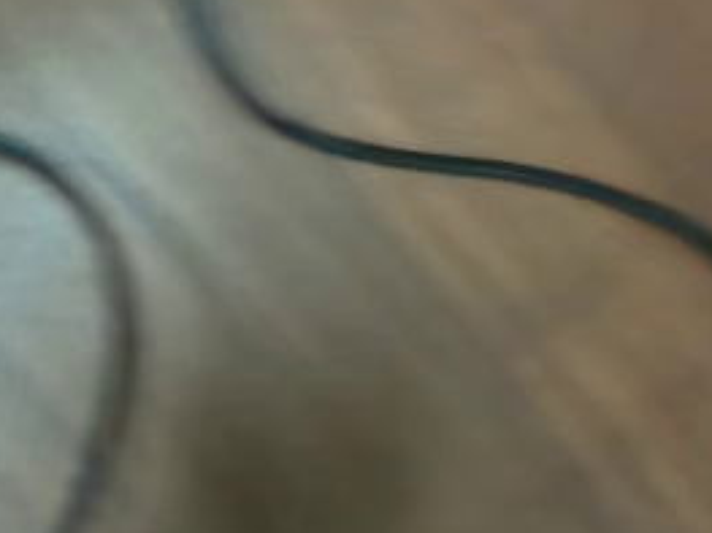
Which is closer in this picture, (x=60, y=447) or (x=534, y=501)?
(x=60, y=447)

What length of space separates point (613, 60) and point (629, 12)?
11 millimetres

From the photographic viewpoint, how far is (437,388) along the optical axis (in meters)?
0.192

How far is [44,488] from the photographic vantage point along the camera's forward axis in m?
0.172

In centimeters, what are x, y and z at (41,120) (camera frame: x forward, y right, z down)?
(17.7, -6.5, -3.1)

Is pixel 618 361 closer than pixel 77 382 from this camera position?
No

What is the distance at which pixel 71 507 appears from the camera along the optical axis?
17.3 centimetres

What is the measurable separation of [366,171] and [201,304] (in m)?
0.044

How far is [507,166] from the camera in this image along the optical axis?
0.651ft

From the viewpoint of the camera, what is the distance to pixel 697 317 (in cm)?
20.5

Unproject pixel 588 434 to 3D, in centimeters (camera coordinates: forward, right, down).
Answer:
(19.8, 4.8, 3.6)

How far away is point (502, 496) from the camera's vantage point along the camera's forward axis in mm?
193

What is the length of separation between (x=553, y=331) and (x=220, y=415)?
0.073m

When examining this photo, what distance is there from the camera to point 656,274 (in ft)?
0.670

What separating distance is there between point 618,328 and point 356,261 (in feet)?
0.189

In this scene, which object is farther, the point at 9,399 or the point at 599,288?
the point at 599,288

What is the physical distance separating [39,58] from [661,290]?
0.140 metres

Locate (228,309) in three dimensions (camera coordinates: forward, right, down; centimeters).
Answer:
(18.3, -2.7, 0.9)

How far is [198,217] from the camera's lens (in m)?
0.183

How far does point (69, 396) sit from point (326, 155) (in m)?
0.074

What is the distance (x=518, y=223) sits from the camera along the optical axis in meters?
0.198
